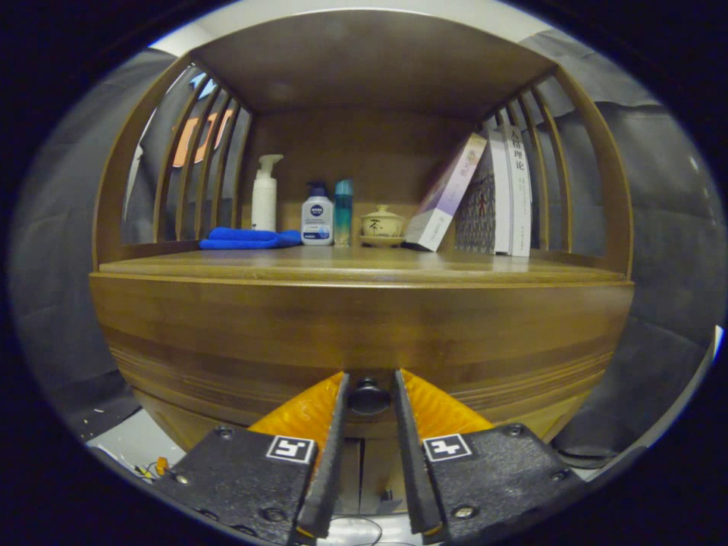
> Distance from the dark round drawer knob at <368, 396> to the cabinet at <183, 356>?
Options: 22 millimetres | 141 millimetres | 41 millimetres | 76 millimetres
141 millimetres
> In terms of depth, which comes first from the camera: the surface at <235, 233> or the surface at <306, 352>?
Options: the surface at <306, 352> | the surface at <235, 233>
the surface at <306, 352>
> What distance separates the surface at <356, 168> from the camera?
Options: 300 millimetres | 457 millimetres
457 millimetres
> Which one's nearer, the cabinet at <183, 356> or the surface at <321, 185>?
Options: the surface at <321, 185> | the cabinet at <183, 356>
the cabinet at <183, 356>
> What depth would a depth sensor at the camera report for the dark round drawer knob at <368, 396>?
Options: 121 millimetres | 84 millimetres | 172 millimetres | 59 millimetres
121 millimetres
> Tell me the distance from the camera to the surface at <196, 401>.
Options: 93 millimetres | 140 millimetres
140 millimetres
